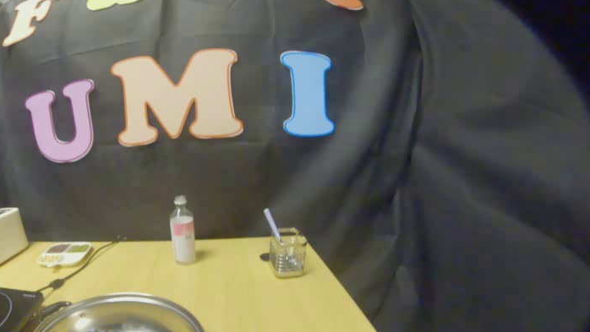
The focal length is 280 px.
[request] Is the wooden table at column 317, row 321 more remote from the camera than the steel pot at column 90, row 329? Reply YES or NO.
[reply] YES
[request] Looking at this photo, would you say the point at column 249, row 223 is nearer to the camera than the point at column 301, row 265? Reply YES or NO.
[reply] NO
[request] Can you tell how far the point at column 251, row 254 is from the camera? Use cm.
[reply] 72.0
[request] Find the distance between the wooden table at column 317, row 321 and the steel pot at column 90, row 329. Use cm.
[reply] 41.6
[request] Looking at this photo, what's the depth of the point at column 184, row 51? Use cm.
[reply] 71.6
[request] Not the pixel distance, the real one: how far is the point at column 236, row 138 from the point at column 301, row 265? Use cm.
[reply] 44.4
